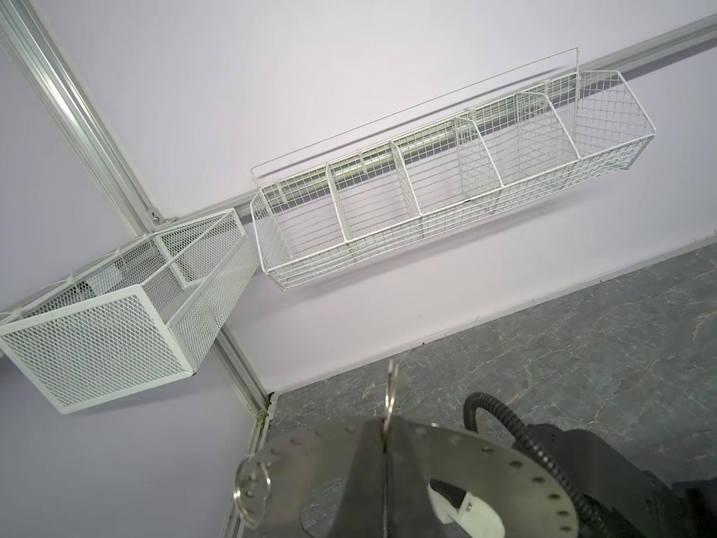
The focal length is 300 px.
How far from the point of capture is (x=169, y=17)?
17.28 inches

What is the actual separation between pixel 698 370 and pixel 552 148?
15.22 inches

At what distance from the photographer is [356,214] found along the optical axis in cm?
56.2

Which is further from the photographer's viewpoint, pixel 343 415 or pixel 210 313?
pixel 343 415

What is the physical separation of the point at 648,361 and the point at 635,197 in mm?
335

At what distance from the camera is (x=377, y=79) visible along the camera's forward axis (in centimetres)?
46.8

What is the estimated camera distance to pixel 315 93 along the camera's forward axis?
475mm

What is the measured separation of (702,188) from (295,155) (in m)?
0.829

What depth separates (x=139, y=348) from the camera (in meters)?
0.303

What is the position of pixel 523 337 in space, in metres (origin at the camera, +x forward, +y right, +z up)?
(0.563, 0.319, -0.123)

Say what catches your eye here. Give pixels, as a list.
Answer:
- keyring (267, 492)

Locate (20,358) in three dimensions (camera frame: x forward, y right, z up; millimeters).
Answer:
(297, -305, -76)

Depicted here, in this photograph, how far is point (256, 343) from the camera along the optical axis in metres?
0.666

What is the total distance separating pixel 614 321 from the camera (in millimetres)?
516

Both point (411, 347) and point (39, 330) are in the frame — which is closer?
point (39, 330)

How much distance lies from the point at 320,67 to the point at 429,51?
17.1cm

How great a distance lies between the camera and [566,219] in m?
0.597

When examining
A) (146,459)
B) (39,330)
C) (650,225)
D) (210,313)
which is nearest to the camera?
(39,330)
